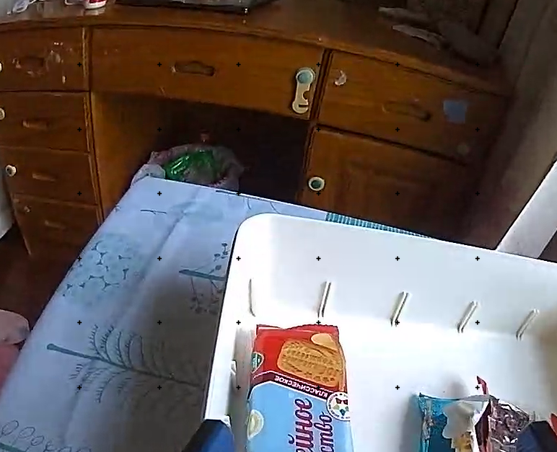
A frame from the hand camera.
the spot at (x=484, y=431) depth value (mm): 249
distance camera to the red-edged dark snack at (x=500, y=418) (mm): 260
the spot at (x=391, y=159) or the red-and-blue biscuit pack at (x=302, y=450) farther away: spot at (x=391, y=159)
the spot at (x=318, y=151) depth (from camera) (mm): 888
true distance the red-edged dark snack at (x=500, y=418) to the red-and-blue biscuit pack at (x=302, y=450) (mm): 150
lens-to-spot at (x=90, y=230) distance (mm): 1158
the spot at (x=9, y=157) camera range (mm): 1044
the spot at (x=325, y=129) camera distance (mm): 857
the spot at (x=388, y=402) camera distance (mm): 290
